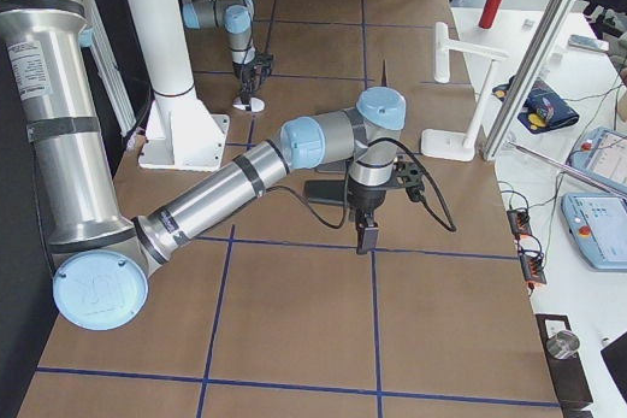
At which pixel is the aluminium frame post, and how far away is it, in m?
(490, 151), 1.409 m
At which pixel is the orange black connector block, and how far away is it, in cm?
(530, 249), 134.3 cm
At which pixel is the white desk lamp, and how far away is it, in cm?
(450, 145), 144.8 cm
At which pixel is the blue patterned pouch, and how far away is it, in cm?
(544, 107), 171.6 cm
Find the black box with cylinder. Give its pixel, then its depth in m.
(561, 343), 1.083 m
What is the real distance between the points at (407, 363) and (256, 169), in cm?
59.1
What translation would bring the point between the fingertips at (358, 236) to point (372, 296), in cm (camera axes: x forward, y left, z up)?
22.1, -7.2, -14.6
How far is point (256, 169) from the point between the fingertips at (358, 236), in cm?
27.7
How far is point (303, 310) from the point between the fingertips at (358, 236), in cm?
28.5
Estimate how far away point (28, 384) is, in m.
1.021
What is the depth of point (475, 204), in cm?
133.2
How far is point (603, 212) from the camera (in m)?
1.435
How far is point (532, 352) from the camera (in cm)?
106.2
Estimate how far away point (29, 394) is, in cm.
100.5
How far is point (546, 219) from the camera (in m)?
1.431
